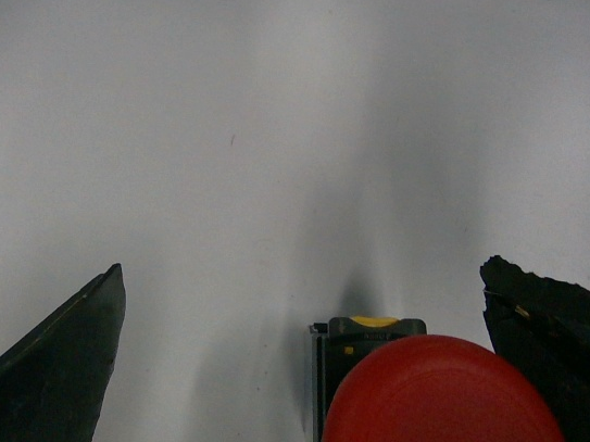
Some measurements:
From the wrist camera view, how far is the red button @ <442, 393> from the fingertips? 0.041m
